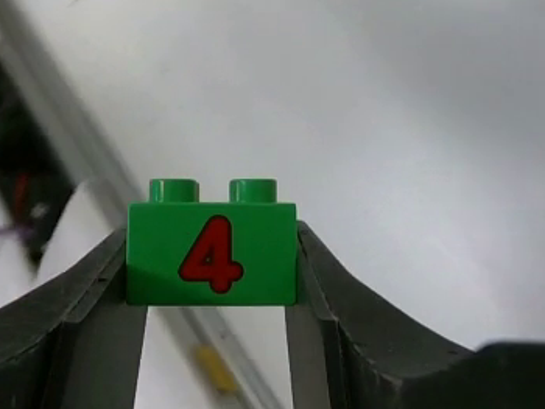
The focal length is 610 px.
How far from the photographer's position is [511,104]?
0.880ft

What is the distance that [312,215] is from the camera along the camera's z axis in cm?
34.3

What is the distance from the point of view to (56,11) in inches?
19.96

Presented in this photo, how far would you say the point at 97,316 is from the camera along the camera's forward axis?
9.3 centimetres

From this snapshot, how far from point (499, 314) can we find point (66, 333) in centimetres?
23.8

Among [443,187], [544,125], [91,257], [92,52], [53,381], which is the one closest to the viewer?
[53,381]

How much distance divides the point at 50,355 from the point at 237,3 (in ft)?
1.073

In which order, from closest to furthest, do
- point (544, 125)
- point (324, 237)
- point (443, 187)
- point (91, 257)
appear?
point (91, 257)
point (544, 125)
point (443, 187)
point (324, 237)

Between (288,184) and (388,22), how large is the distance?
0.106m

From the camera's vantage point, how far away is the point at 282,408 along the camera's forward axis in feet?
1.208

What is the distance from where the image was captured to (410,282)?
1.007 ft

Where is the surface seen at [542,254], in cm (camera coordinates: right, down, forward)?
(11.4, 2.1, 26.5)

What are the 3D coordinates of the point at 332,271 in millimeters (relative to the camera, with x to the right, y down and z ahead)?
(10, 11, 108)

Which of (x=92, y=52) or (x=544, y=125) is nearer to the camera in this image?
(x=544, y=125)

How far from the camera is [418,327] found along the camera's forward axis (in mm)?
85

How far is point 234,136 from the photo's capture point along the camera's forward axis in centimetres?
37.8

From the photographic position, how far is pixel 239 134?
1.233ft

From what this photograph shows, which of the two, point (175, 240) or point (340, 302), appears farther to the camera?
point (175, 240)

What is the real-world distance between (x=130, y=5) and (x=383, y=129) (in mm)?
236

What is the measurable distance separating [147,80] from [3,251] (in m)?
0.272

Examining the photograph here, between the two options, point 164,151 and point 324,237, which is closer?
point 324,237

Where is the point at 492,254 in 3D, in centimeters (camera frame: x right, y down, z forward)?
(9.8, 2.2, 27.9)

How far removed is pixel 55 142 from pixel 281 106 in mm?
246
